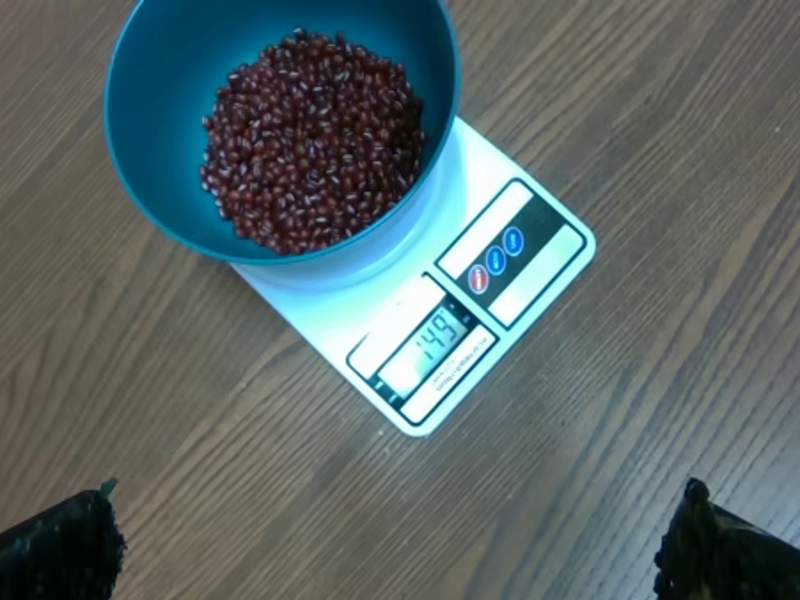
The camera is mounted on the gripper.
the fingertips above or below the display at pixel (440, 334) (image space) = below
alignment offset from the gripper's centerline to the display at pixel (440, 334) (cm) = 2 right, 8 down
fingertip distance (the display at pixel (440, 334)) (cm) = 23
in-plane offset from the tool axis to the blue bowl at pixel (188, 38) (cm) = 11 left, 7 up
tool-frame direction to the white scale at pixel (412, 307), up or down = down
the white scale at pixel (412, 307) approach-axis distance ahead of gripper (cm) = 22
